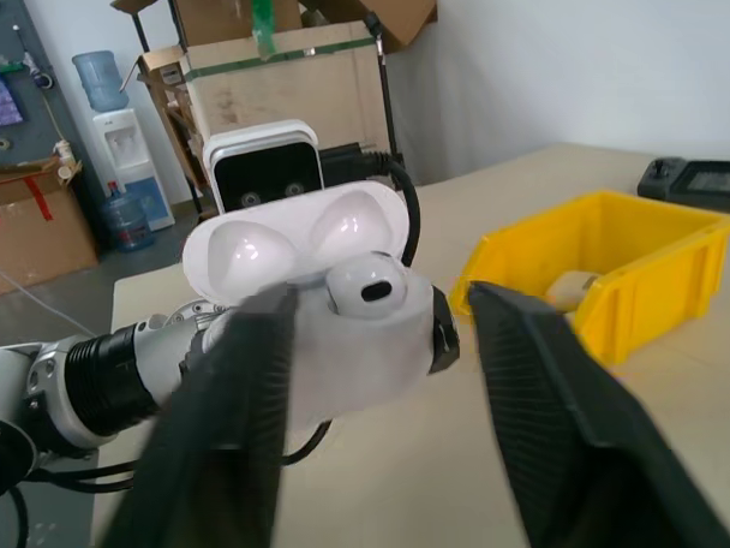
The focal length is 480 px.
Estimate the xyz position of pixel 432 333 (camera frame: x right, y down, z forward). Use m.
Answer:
(0.016, 0.014, 0.116)

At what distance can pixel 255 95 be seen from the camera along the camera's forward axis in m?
0.962

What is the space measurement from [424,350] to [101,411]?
0.680ft

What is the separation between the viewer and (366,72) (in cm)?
102.0

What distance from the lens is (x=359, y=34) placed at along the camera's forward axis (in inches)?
38.86

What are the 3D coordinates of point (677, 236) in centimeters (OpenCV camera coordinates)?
(25.2, -3.1, 38.3)

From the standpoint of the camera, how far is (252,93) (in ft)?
3.145

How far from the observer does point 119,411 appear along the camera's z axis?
0.805 ft

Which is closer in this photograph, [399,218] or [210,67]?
[399,218]

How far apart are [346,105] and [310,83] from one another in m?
0.090

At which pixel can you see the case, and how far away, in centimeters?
[339,338], 10.5 centimeters

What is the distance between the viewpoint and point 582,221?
416mm

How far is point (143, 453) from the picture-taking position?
66 mm

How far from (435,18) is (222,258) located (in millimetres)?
1126

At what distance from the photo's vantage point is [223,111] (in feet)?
3.132

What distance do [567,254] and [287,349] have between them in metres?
0.382

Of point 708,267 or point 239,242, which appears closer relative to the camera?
point 239,242

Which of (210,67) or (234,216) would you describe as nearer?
(234,216)
